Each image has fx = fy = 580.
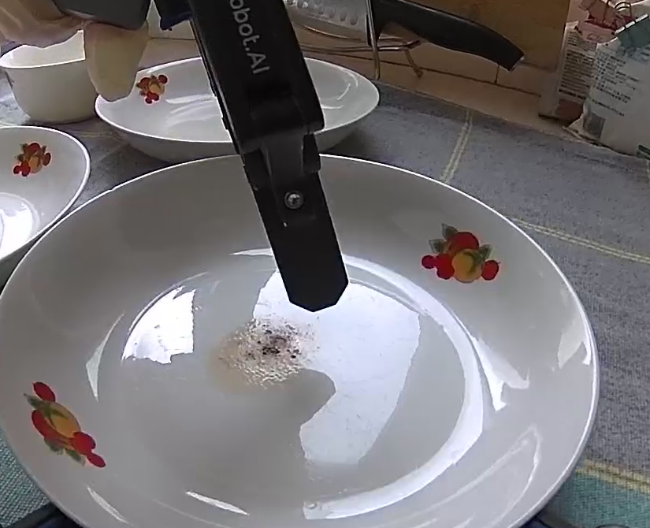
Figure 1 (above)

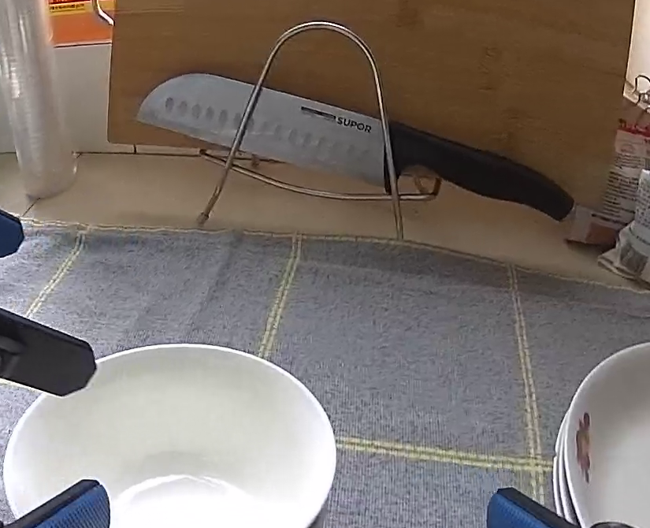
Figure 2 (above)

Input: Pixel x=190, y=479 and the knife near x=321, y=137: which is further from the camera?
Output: knife near x=321, y=137
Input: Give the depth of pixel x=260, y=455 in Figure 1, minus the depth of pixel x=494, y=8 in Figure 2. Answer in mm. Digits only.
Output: -200
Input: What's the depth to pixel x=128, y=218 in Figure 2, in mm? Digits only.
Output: 423
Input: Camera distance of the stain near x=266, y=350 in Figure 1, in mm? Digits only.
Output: 177
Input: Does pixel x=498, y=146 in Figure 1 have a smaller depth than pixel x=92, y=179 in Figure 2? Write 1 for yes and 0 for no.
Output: 1
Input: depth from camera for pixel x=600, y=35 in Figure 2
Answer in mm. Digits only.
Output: 342
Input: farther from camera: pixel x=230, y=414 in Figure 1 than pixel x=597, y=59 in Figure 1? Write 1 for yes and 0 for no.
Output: 0
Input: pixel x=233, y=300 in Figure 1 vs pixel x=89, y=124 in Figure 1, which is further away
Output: pixel x=89, y=124 in Figure 1
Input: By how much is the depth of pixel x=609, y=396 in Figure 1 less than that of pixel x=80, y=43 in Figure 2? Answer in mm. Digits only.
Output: 252
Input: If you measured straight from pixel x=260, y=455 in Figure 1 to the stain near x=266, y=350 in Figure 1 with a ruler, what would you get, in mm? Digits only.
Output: 38
